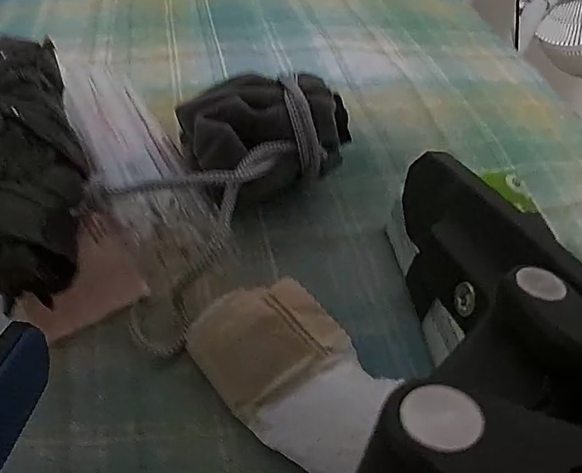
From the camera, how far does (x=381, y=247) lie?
185mm

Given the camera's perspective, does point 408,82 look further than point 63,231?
Yes

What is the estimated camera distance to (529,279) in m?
0.062

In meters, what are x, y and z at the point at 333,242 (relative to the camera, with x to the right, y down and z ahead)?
(0.015, 0.002, 0.184)

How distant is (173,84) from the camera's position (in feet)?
0.771

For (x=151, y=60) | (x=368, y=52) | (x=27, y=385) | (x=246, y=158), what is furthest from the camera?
(x=368, y=52)

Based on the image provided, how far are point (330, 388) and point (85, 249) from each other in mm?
82

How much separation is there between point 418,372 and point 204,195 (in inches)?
3.43

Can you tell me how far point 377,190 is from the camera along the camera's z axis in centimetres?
20.4

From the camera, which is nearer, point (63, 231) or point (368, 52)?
point (63, 231)

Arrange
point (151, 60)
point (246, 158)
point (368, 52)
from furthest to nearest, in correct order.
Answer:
1. point (368, 52)
2. point (151, 60)
3. point (246, 158)

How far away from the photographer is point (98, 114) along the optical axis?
0.168 m

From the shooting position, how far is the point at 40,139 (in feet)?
0.434

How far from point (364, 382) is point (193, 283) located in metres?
0.065

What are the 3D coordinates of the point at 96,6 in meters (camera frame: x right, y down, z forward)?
(-0.123, -0.145, 0.284)

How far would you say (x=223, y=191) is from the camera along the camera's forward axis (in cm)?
15.9

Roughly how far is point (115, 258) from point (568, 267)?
130 mm

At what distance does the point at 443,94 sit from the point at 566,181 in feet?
0.267

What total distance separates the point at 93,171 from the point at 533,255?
0.128 meters

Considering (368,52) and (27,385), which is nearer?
(27,385)

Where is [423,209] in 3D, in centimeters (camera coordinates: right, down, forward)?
(2.6, -0.5, 9.9)

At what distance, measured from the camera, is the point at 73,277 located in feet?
0.434

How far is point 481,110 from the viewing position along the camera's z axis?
254 millimetres
